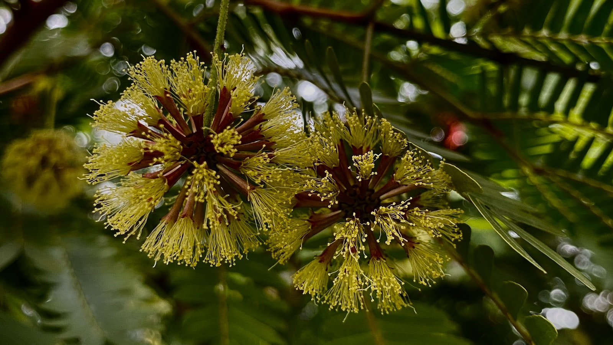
length of the yellow flower cluster at (269, 183): 7.2 cm
the pom-pom flower head at (194, 159) aperture needed: 4.0 cm
sensor-to-yellow flower cluster at (269, 183) distance: 11.1 cm
